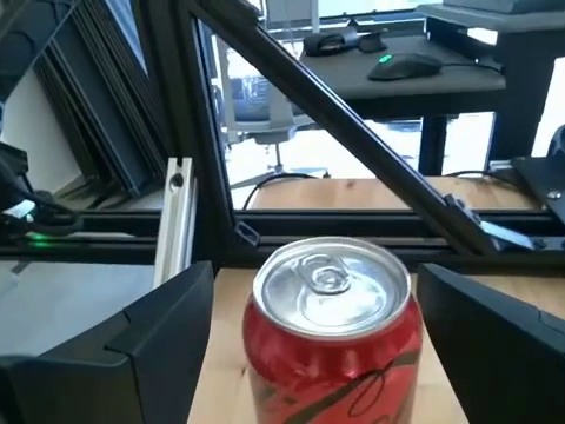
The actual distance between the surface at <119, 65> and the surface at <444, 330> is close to 211.9 cm.
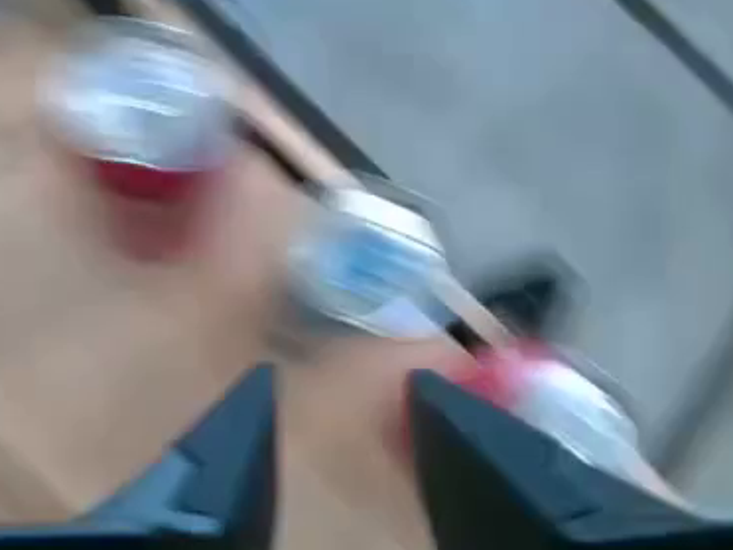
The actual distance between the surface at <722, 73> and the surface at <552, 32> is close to 37.3 cm.
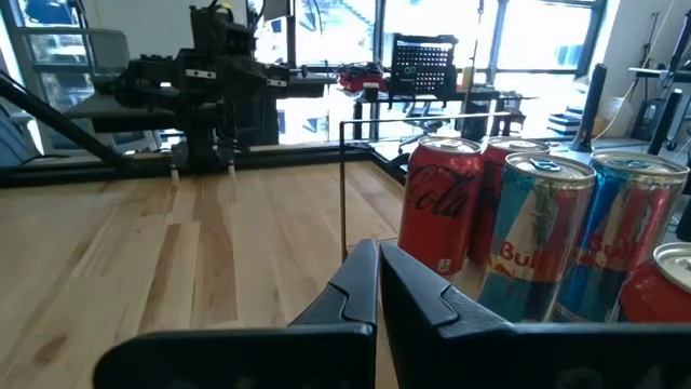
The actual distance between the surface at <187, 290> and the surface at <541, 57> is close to 527.4 cm.
